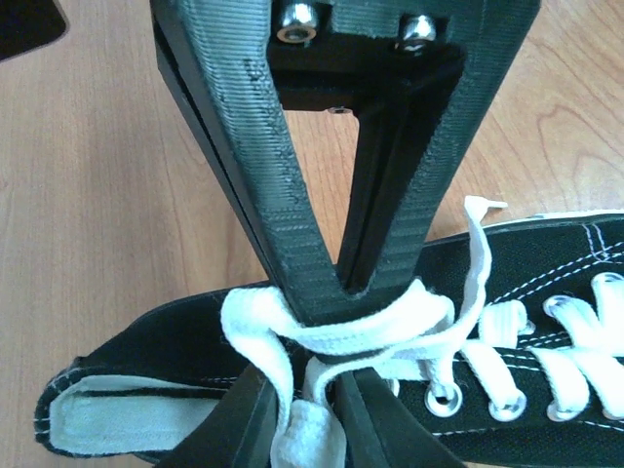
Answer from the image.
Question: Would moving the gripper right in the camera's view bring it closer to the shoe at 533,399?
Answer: Yes

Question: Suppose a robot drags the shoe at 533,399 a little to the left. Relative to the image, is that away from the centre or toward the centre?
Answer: Toward the centre

